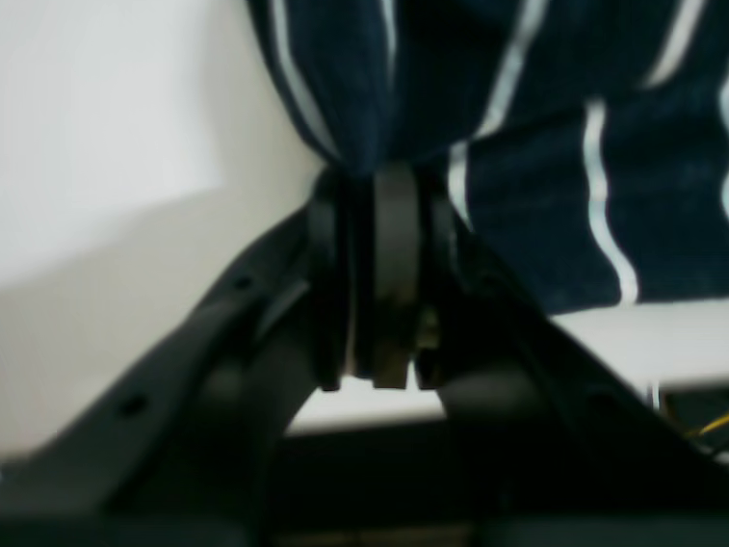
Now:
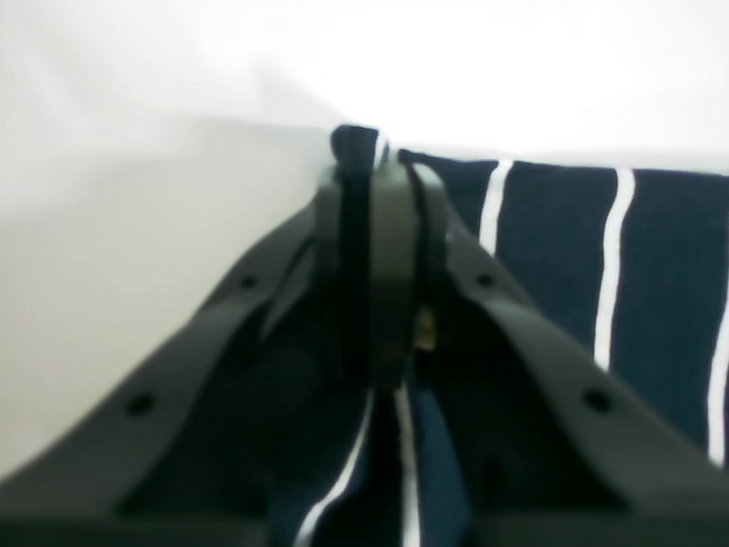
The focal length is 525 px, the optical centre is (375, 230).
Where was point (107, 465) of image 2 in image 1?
on the gripper
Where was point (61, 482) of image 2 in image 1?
on the gripper
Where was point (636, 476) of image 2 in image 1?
on the gripper
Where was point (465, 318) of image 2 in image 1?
on the gripper
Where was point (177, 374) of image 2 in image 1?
on the gripper
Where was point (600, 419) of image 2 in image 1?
on the gripper
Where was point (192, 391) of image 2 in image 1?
on the gripper
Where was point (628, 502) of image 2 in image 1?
on the gripper
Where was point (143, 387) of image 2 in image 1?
on the gripper
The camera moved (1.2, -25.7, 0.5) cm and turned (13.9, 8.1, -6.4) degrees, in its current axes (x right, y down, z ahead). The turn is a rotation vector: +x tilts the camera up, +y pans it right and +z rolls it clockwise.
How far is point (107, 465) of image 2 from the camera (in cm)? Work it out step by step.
In image 1: it moves with the camera, so can't triangulate
Estimated depth: about 5.4 cm
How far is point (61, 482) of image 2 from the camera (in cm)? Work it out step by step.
In image 1: it moves with the camera, so can't triangulate
Estimated depth: about 5.2 cm
